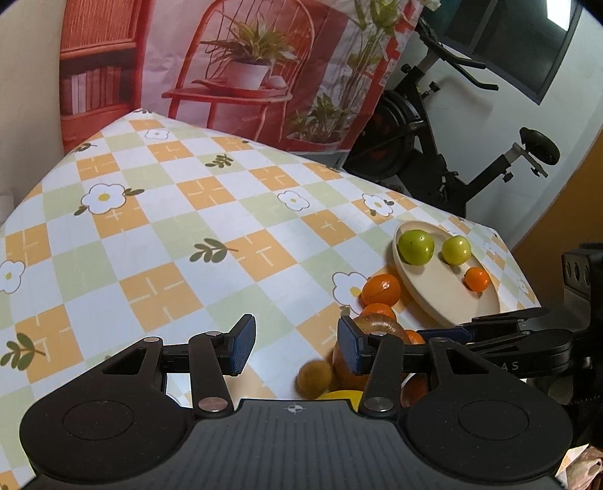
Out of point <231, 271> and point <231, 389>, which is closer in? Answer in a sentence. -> In the depth comparison of point <231, 271> and point <231, 389>, the closer one is point <231, 389>.
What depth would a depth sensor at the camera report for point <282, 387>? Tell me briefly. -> The image puts point <282, 387> at a depth of 0.200 m.
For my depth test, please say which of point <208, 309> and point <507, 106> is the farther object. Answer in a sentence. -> Between point <507, 106> and point <208, 309>, the one that lies farther from the camera is point <507, 106>.
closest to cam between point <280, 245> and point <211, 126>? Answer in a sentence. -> Of point <280, 245> and point <211, 126>, the lower depth value goes to point <280, 245>.
